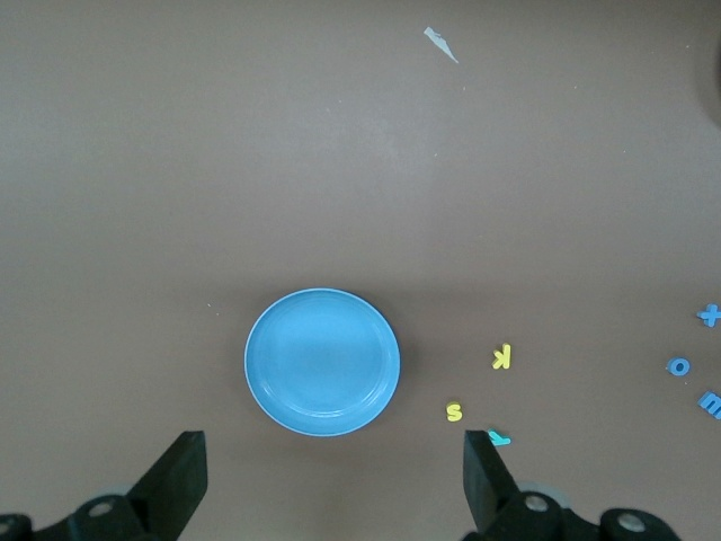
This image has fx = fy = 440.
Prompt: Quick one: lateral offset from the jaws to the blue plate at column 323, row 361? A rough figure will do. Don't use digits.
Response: Left four centimetres

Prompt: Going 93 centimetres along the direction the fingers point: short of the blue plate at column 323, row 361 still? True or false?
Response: False

